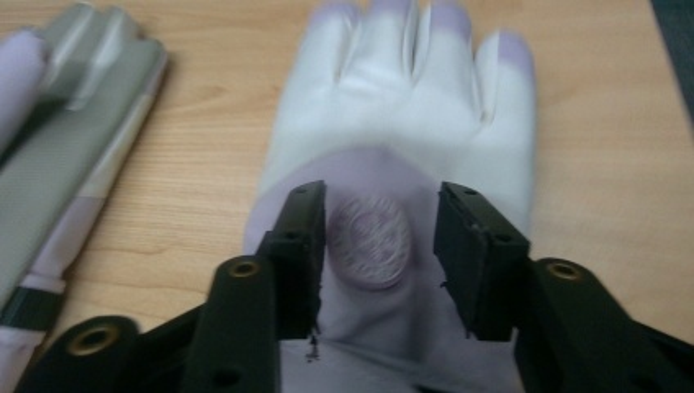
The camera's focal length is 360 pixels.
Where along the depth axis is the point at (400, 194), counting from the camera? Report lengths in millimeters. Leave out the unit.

107

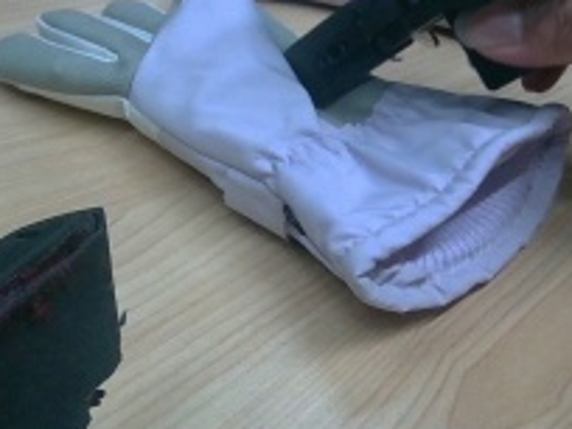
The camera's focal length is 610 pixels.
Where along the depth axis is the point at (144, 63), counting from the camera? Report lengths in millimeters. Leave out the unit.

236

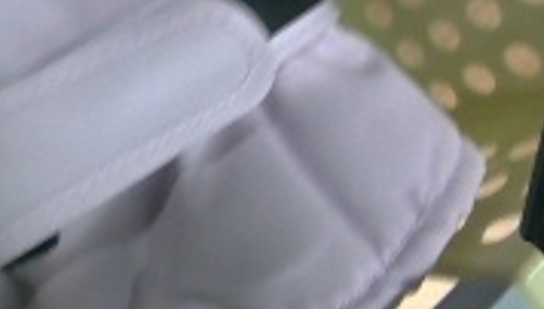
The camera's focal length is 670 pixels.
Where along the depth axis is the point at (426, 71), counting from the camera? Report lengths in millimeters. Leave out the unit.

186

